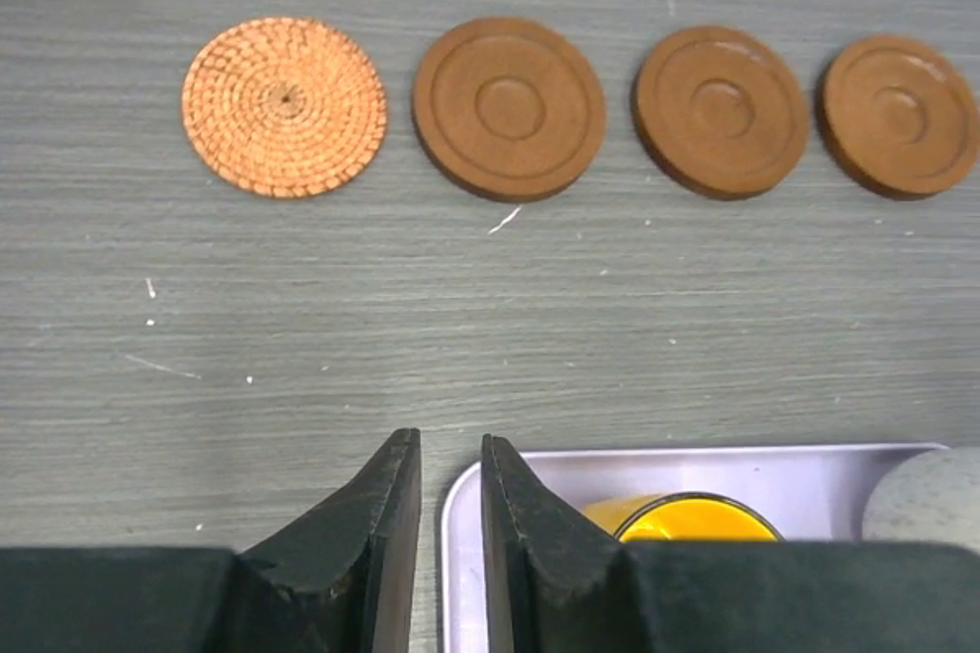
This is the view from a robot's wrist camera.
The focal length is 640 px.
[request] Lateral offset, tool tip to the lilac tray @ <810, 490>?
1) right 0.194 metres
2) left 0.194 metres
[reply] 1
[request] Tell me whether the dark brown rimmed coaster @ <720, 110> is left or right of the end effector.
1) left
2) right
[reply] 2
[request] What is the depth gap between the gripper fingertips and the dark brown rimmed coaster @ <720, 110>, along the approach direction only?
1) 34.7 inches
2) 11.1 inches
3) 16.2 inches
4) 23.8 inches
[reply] 2
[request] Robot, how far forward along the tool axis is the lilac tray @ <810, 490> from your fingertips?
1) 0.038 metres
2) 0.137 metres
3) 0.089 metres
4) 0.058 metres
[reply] 3
